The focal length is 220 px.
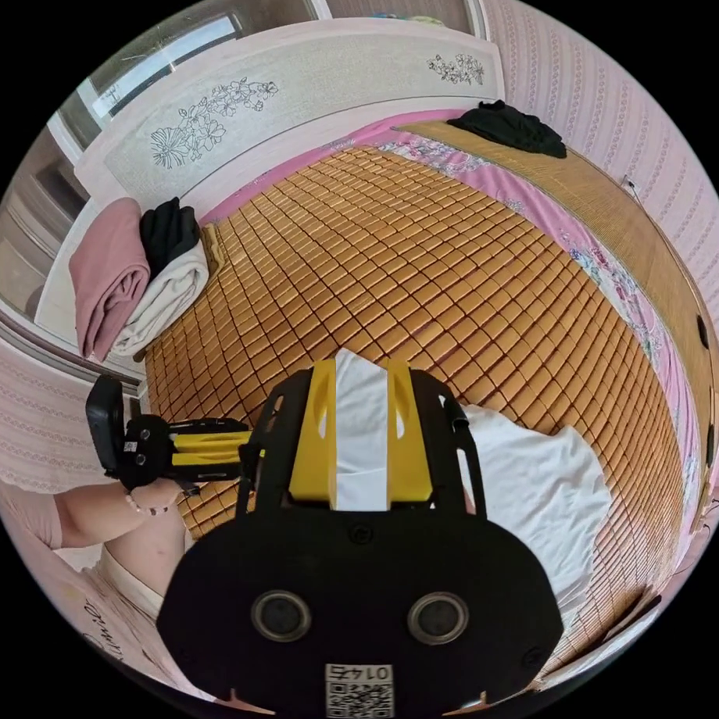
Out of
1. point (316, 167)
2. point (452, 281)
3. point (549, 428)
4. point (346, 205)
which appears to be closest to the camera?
point (549, 428)

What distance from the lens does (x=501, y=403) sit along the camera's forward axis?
246 millimetres

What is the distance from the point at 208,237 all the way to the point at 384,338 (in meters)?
0.586

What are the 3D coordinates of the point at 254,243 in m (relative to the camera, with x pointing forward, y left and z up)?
(0.428, 0.242, 0.266)

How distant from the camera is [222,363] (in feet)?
1.118

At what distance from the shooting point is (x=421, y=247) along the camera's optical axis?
33.9cm

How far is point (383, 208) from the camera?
1.272 ft

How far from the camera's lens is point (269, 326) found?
1.128ft

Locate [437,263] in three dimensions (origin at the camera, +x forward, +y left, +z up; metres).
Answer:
(0.324, -0.126, 0.156)

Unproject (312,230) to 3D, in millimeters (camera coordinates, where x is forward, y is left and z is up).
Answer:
(401, 98, 267)

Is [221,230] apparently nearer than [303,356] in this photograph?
No

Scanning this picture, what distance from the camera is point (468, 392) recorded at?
0.258 meters

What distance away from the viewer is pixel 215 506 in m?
0.264

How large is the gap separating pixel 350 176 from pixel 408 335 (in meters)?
0.480

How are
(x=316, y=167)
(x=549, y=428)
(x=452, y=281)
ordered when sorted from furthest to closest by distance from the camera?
(x=316, y=167) > (x=452, y=281) > (x=549, y=428)

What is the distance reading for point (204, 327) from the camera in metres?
0.378

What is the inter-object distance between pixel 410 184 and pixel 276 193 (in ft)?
1.213

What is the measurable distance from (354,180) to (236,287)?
39.0 cm

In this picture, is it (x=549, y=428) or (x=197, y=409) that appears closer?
(x=549, y=428)

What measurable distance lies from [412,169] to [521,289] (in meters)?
0.421

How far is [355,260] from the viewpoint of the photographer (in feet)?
1.158

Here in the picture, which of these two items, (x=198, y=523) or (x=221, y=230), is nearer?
(x=198, y=523)

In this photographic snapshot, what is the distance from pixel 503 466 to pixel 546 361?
16.2 cm
